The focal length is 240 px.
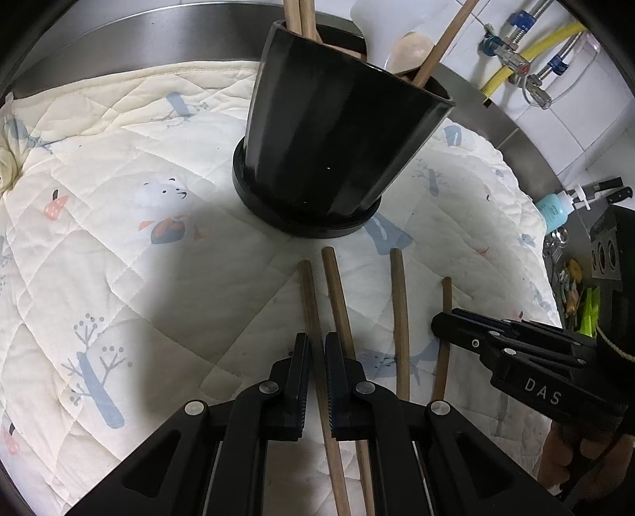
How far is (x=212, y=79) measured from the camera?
0.502ft

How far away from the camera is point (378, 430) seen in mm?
60

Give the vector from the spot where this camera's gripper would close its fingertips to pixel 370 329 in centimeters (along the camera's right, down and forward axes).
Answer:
(3.2, -0.2, 1.5)

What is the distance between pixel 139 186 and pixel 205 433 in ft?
0.511

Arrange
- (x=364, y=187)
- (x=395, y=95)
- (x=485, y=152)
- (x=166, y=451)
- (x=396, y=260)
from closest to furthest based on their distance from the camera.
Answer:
(x=166, y=451), (x=395, y=95), (x=364, y=187), (x=396, y=260), (x=485, y=152)

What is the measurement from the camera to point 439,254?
0.195 m

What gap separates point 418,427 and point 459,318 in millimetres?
101

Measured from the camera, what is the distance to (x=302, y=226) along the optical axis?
145 millimetres

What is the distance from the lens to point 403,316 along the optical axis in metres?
0.155

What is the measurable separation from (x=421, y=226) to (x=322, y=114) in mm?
148

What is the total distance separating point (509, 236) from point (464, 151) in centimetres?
15.5

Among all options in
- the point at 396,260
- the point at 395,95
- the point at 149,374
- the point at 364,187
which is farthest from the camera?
the point at 396,260

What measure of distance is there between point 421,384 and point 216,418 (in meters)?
0.128

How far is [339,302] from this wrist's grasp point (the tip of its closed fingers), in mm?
26

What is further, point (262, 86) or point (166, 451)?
point (262, 86)

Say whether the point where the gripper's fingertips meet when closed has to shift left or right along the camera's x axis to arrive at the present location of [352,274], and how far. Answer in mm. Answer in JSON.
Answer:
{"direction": "right", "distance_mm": 22}

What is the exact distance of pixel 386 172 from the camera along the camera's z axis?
0.386 feet

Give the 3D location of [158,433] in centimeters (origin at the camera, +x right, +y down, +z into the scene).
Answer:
(-5.0, 4.9, 5.2)

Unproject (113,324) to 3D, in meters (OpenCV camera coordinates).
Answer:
(-0.109, 0.026, 0.095)

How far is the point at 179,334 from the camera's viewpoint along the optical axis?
10.8cm

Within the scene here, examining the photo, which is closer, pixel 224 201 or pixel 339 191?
pixel 339 191

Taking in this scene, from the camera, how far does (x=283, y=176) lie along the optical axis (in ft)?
0.397

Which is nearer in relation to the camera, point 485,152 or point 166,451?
point 166,451

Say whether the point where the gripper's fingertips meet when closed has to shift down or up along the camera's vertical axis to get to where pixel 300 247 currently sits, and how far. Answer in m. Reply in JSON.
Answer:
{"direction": "up", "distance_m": 0.052}

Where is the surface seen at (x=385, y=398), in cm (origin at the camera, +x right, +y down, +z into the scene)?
(2.3, 4.2, 7.5)

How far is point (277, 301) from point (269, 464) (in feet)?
0.296

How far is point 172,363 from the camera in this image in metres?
0.101
